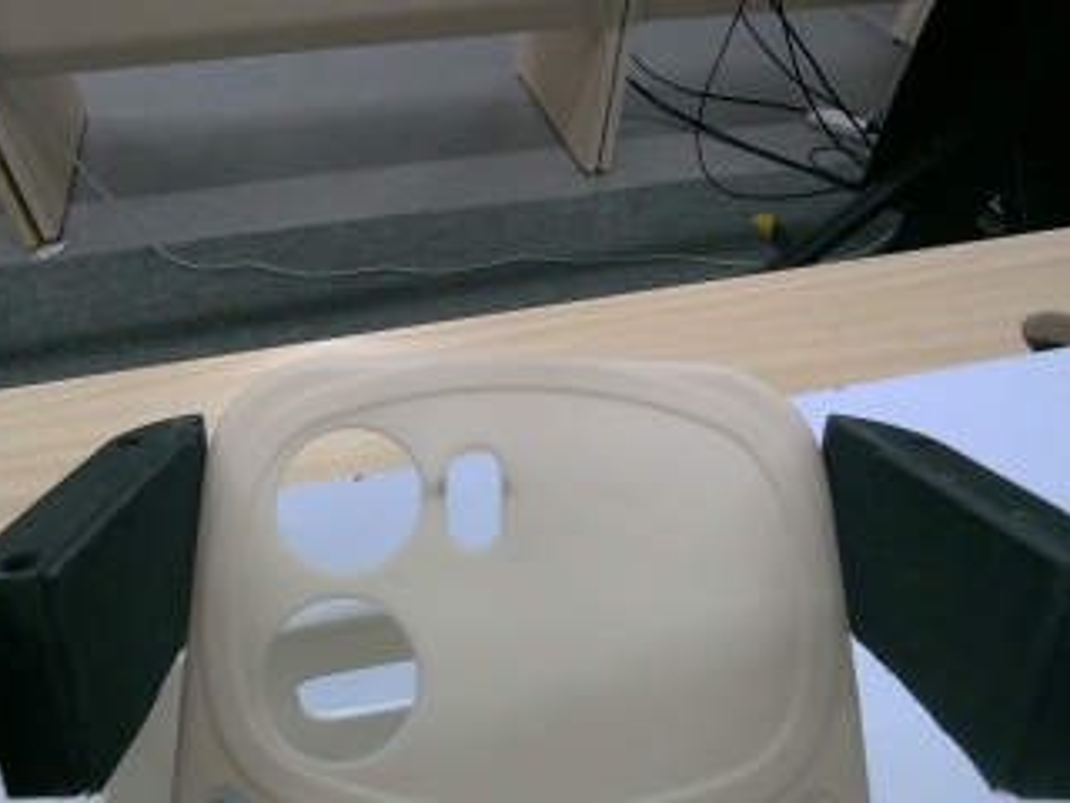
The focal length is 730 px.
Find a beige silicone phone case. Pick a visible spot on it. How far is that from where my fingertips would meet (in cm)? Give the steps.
Where the fingertips would meet: at (512, 450), depth ~ 11.4 cm
Beige silicone phone case: at (616, 644), depth ~ 8.7 cm
Forward = object depth - fingertip depth = 8.7 - 11.4 = -2.7 cm
Right of the fingertips ~ 1.0 cm
Down from the fingertips ~ 2.2 cm
Straight-line distance = sqrt(forward**2 + right**2 + down**2) = sqrt((-2.7)**2 + 1.0**2 + 2.2**2) = 3.6 cm
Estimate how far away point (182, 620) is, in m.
0.085
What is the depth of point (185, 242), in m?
1.510
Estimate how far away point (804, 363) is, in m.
0.346
